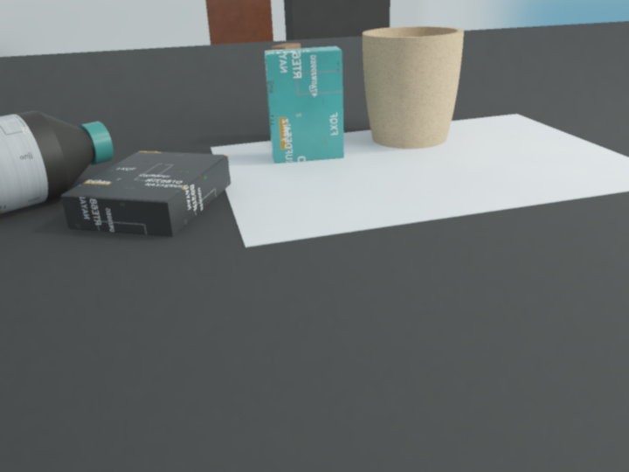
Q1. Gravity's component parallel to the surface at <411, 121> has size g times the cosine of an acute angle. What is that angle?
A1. 8°.

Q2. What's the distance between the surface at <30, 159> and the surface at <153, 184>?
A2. 8.5 centimeters.

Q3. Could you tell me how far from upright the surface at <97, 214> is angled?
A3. 0°.

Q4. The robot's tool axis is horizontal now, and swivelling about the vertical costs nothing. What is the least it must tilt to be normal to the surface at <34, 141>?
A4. 34°.

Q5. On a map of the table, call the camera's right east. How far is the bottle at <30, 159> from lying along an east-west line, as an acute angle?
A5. 44°.

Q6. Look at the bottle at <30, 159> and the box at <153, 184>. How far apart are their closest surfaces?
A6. 1.4 centimeters.

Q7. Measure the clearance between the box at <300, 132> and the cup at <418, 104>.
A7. 2.9 centimeters.

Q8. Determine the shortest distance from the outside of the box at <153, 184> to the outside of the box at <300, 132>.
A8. 5.3 centimeters.

